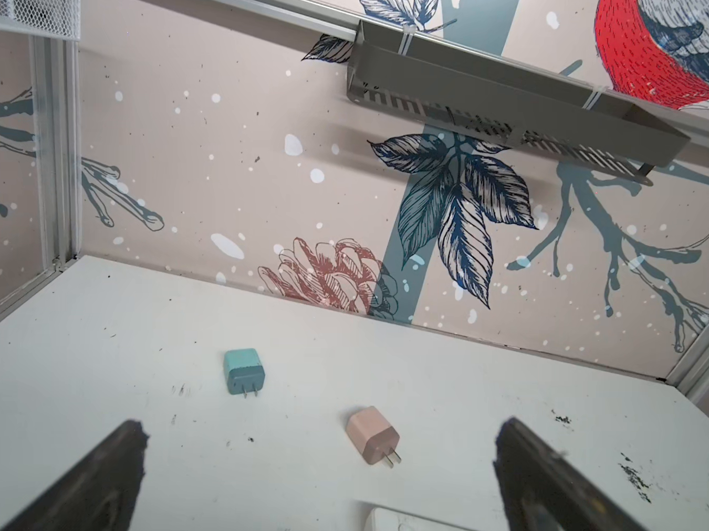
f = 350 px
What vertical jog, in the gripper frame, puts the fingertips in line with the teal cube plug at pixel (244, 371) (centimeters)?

23.8 centimeters down

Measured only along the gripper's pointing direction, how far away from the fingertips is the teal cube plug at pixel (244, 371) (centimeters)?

24.8 centimeters

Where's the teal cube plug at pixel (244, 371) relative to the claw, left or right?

Left

